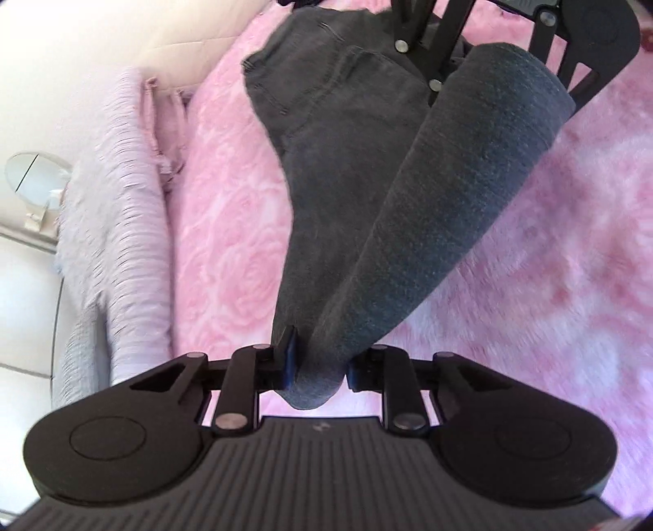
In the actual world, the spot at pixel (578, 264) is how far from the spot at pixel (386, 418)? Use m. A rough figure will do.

Approx. 0.16 meters.

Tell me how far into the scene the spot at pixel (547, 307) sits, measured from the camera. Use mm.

Approx. 143 millimeters.

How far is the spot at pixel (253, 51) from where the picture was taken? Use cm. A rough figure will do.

Approx. 55 centimeters.

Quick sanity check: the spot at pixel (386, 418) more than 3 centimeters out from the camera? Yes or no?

Yes.

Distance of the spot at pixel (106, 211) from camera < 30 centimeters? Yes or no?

No.

